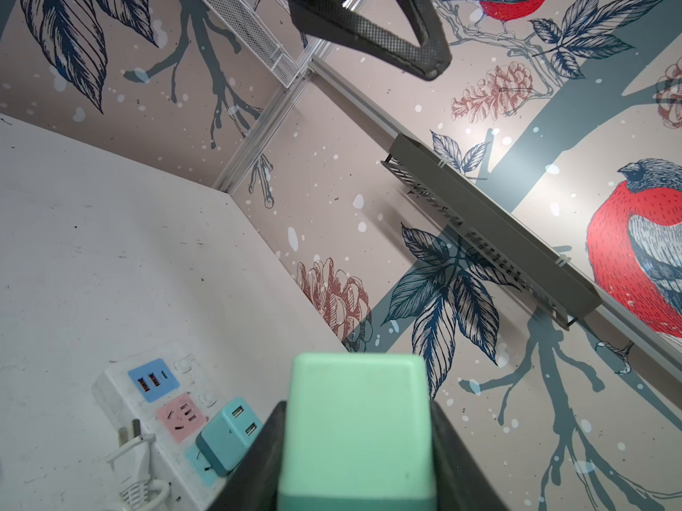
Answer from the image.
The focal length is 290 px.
### Tell me which of pixel x=137, y=427 and pixel x=182, y=393 sits nearer to the lens.
pixel x=137, y=427

### Where along the depth axis is pixel x=234, y=368, counting from the camera (meters)? Leave out the unit.
0.395

### Need depth of pixel x=76, y=344 from the camera. Give it in meters. Leave out the unit.
0.290

### does pixel x=547, y=104 sit closer to the lens than pixel x=591, y=408 does
True or false?
False

